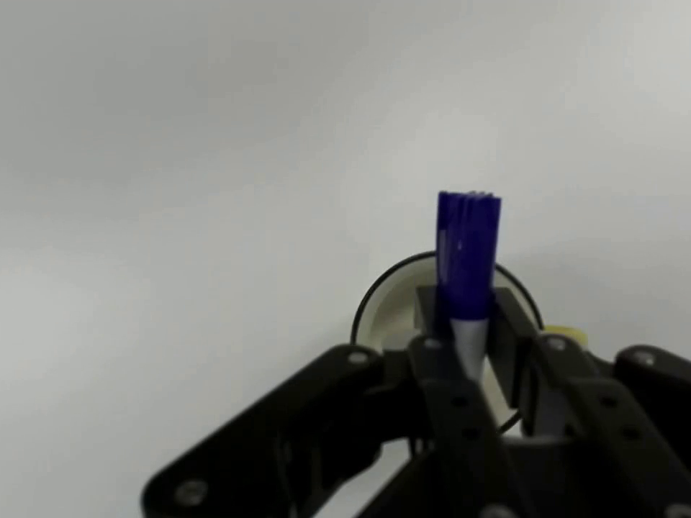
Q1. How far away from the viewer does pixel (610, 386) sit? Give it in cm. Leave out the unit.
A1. 10.1

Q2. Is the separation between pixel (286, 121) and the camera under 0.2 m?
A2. no

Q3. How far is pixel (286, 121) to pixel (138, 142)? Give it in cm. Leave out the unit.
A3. 10.1

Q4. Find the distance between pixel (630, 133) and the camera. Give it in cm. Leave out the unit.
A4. 33.7

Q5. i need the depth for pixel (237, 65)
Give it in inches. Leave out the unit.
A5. 14.2

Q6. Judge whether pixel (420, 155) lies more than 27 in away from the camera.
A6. no

